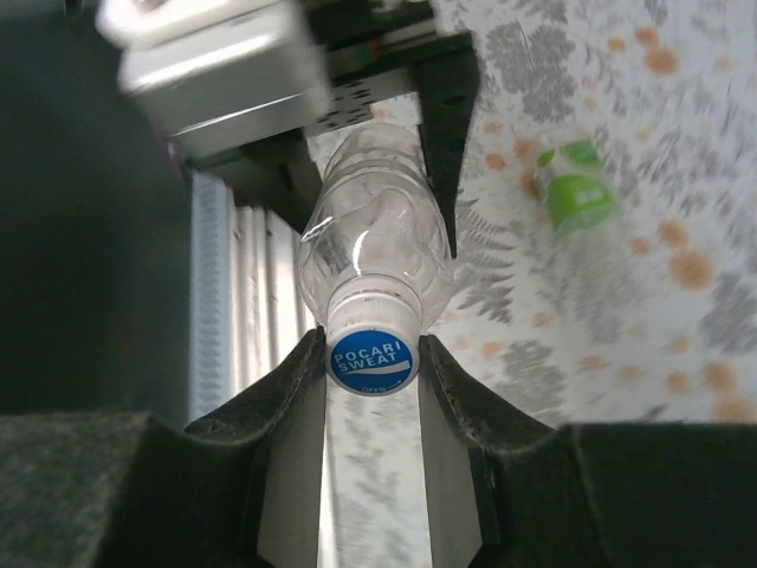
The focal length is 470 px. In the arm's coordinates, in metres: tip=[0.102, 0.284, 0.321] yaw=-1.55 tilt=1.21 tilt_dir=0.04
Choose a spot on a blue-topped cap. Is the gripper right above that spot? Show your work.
Blue-topped cap: at (373, 359)
Going straight down, the gripper lands at: (375, 341)
Gap right in the picture ≈ 0.002 m
Gap up in the picture ≈ -0.011 m
Picture right, in the arm's axes = (cos(yaw), sin(yaw)) = (cos(-1.55), sin(-1.55)) = (0.021, -1.000)
Picture up, in the arm's axes = (-sin(yaw), cos(yaw)) = (1.000, 0.021)
Move = gap right × picture right + gap up × picture up = 0.002 × (0.021, -1.000) + (-0.011) × (1.000, 0.021) = (-0.011, -0.002) m
Goal = tip + move = (0.102, 0.284) + (-0.011, -0.002) = (0.091, 0.282) m
Length of the move = √((-0.011)² + (-0.002)²) = 0.011 m
Lined up (within 0.02 m)? 0.011 < 0.02, so yes
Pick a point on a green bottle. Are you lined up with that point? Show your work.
Green bottle: at (573, 186)
Going straight down, the gripper lands at: (375, 341)
Gap right in the picture ≈ 0.169 m
Gap up in the picture ≈ 0.204 m
Picture right, in the arm's axes = (cos(yaw), sin(yaw)) = (cos(-1.55), sin(-1.55)) = (0.021, -1.000)
Picture up, in the arm's axes = (-sin(yaw), cos(yaw)) = (1.000, 0.021)
Move = gap right × picture right + gap up × picture up = 0.169 × (0.021, -1.000) + 0.204 × (1.000, 0.021) = (0.208, -0.165) m
Goal = tip + move = (0.102, 0.284) + (0.208, -0.165) = (0.310, 0.119) m
Length of the move = √(0.208² + (-0.165)²) = 0.265 m
Lined up (within 0.02 m)? 0.265 ≥ 0.02, so no
